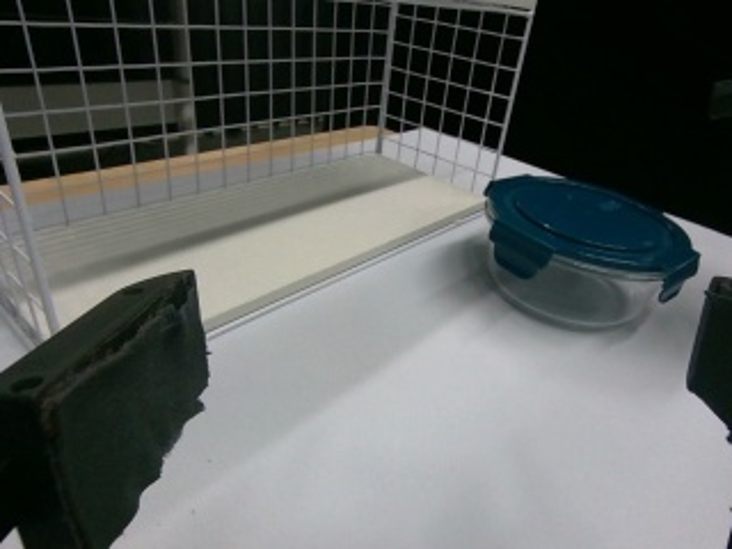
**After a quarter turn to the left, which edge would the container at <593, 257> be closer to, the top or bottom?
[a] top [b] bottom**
[a] top

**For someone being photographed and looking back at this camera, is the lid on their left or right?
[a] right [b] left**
[b] left

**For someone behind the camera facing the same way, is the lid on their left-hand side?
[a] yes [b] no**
[b] no

